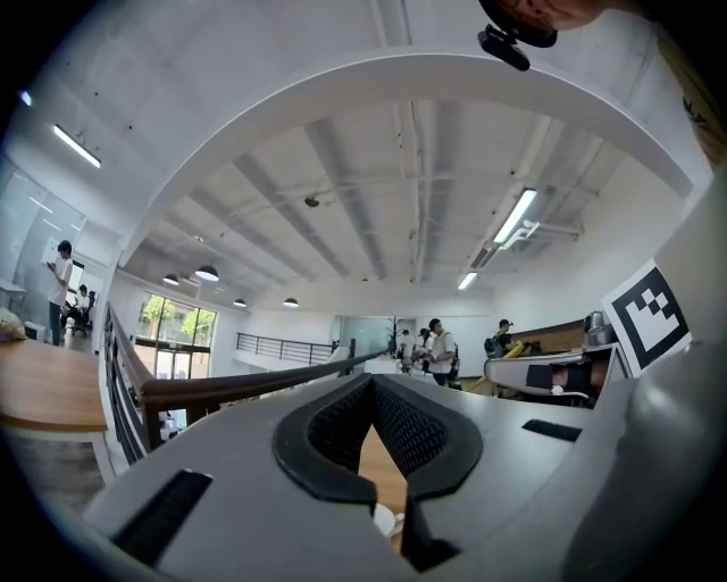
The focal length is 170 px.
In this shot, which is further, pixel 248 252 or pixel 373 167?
pixel 248 252

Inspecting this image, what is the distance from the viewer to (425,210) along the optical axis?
265.8 cm

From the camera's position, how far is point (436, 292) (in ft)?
17.995

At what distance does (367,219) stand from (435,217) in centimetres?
135.3

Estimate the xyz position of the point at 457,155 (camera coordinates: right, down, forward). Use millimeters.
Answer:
(1188, -1777, 1754)

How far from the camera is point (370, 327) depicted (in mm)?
6162

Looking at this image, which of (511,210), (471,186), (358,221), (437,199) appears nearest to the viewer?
(511,210)

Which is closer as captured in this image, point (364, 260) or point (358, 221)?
point (358, 221)

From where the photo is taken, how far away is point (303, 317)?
603.5 centimetres

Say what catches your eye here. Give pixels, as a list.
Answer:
- cup [386, 520]

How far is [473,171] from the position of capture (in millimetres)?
1918

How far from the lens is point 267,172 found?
2.310 m

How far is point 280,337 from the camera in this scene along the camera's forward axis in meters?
5.886

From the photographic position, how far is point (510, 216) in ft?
6.023

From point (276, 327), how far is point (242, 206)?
447.8 cm

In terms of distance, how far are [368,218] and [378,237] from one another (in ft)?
2.121

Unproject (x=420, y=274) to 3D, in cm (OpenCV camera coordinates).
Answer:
(162.3, -47.6, 499.2)

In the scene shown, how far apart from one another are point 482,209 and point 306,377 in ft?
11.437
